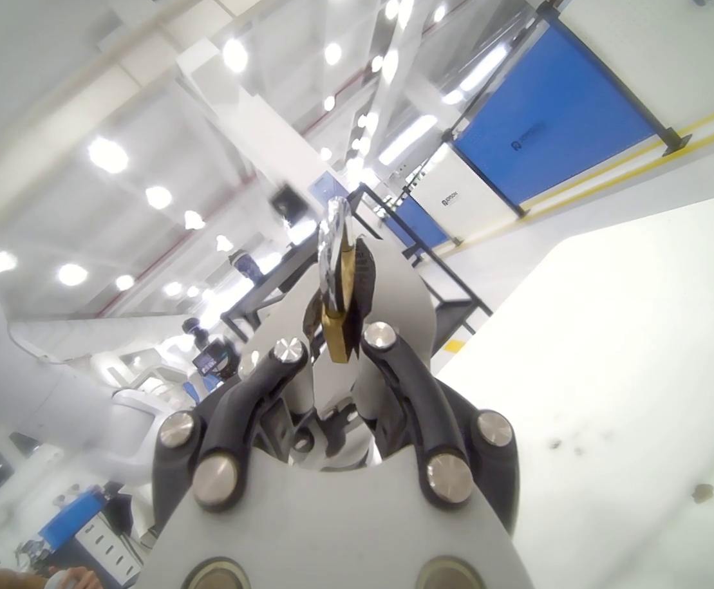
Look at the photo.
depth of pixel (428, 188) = 361 centimetres.
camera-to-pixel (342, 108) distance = 451 centimetres.
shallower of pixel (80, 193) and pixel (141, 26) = Pixel (141, 26).
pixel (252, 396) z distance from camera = 8 centimetres.
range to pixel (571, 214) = 219 centimetres.
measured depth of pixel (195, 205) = 435 centimetres.
